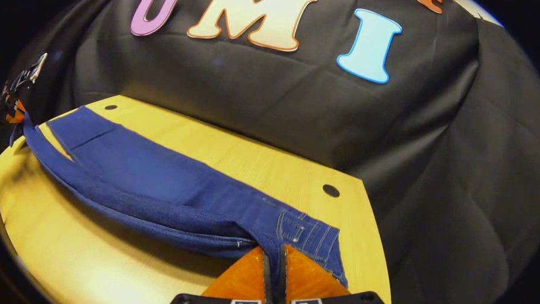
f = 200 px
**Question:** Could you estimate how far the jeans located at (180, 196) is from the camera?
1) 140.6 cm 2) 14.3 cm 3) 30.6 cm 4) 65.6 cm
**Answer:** 3

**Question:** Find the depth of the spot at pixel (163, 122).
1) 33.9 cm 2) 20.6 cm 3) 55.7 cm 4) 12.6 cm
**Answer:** 3

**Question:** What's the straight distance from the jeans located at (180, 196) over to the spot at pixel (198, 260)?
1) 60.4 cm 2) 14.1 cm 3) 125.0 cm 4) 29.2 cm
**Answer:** 2

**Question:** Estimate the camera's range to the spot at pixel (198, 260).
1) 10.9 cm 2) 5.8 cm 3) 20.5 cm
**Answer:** 3

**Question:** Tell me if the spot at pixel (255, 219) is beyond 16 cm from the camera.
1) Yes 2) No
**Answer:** 1

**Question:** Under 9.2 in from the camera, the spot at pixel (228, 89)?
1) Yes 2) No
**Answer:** 2

